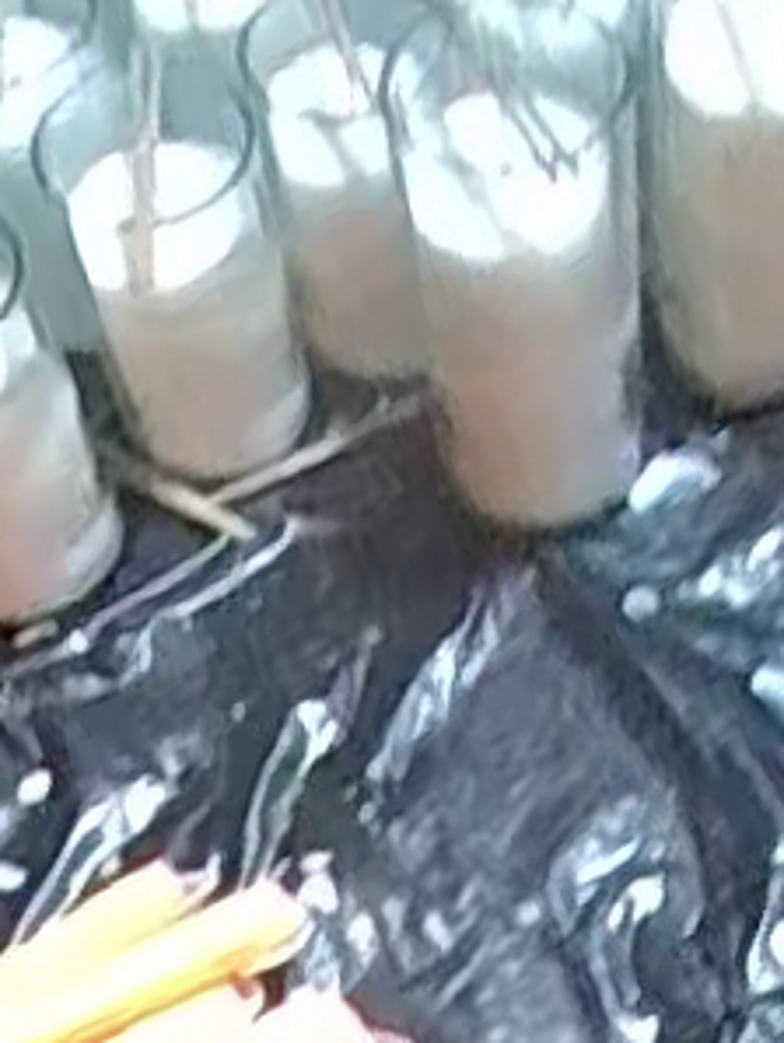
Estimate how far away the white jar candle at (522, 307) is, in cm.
67.7
